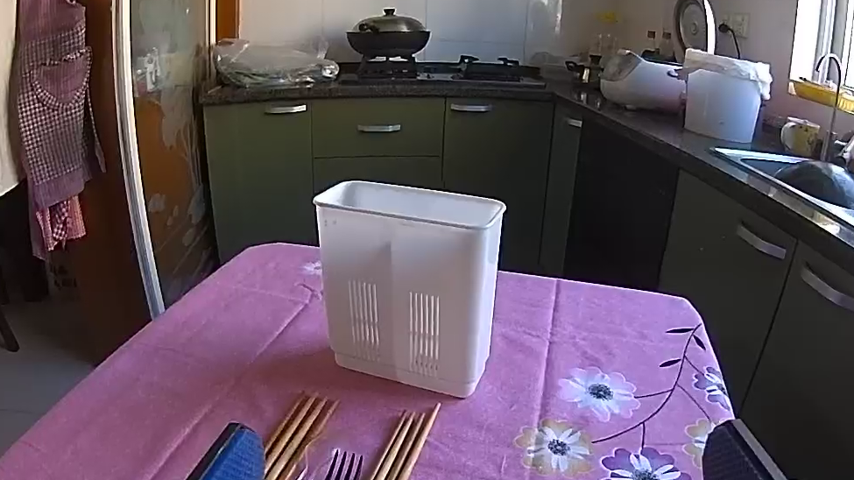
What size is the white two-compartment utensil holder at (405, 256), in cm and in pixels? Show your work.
Real size ≈ 16.2 cm
Edges: (390, 378), (410, 187)
Apparent size = √((410 − 390)² + (378 − 187)²) = 192 px
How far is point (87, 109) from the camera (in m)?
1.092
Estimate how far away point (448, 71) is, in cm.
198.9
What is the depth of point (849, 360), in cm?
62.9
